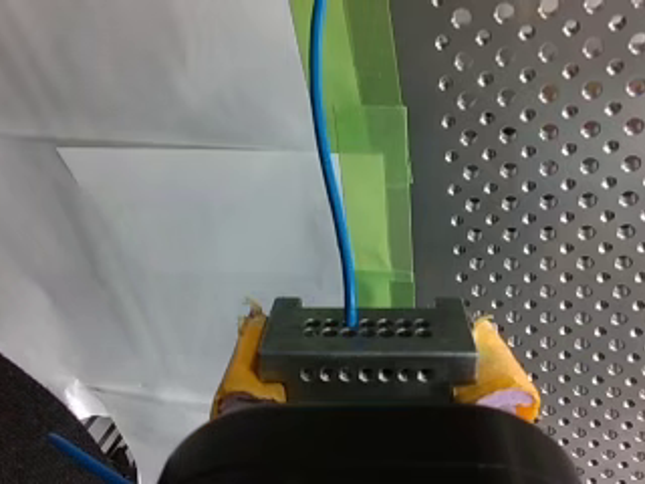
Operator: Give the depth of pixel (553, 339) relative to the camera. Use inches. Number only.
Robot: 14.8
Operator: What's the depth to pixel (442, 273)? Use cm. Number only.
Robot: 37.2
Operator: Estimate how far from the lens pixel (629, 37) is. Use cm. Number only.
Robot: 27.6
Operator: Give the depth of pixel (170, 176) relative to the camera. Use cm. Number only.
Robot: 39.7
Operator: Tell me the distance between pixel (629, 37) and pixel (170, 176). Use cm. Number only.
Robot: 27.3
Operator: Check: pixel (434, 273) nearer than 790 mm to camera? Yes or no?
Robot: yes
